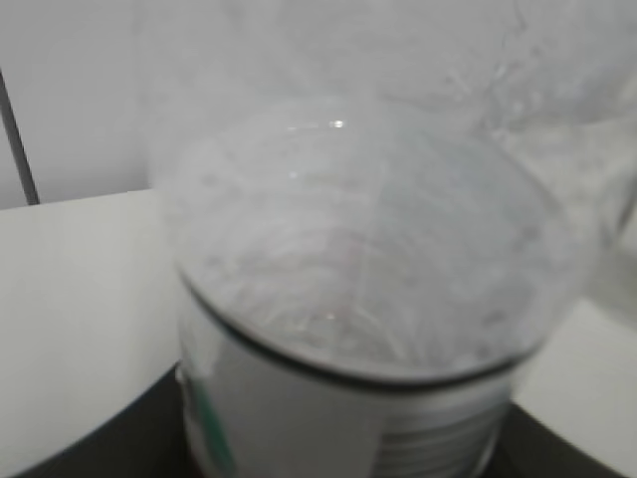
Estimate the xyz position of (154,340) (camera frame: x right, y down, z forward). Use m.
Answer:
(-0.083, 0.057, 0.245)

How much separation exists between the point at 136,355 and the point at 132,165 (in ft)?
0.646

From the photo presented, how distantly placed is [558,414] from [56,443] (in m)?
0.235

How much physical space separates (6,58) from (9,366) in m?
0.205

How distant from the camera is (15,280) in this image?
0.264 meters

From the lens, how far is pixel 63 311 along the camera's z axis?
0.253m

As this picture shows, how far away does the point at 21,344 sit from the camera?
23.2 cm

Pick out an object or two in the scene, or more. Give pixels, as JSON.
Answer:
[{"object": "bottle", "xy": [368, 289]}]

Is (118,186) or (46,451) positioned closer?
(46,451)

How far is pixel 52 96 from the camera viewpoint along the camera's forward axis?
0.339 m

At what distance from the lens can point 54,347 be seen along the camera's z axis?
23.3cm

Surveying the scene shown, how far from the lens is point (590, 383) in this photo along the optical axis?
27.6 cm

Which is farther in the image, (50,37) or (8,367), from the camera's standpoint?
(50,37)

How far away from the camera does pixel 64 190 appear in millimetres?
378

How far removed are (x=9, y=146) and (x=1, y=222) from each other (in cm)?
7.2

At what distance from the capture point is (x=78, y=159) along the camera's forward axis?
0.369 m

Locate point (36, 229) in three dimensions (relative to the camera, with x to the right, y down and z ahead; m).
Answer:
(-0.175, 0.003, 0.303)

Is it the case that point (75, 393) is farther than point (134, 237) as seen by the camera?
No
